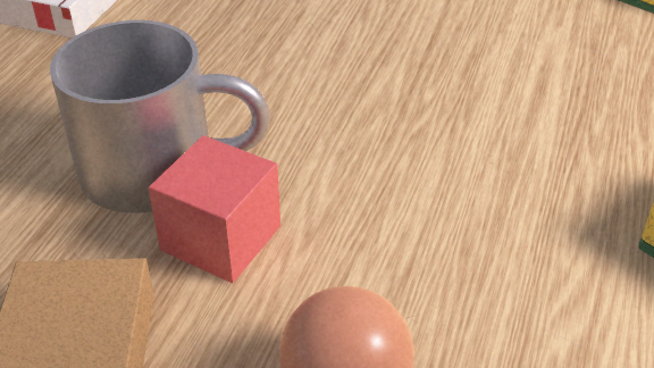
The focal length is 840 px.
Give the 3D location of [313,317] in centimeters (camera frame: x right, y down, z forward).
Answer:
(-0.5, 5.4, 34.1)

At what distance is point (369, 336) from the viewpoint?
0.334 m

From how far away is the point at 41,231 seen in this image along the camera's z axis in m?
0.450

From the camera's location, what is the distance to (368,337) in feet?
1.095

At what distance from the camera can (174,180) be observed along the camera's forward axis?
0.412 metres

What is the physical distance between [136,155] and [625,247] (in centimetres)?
25.7

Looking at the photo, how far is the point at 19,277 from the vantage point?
38.8 centimetres

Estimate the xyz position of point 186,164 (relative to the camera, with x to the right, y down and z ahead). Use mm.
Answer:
(-70, -10, 421)

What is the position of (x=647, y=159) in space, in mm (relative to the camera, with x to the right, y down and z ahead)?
(186, -14, 493)

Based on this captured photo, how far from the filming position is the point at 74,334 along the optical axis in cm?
36.5

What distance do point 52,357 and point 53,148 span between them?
7.05 inches

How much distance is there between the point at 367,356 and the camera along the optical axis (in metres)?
0.332

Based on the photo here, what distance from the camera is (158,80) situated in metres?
0.489

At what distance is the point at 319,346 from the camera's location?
33.4 cm

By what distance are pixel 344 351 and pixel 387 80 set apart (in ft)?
0.850
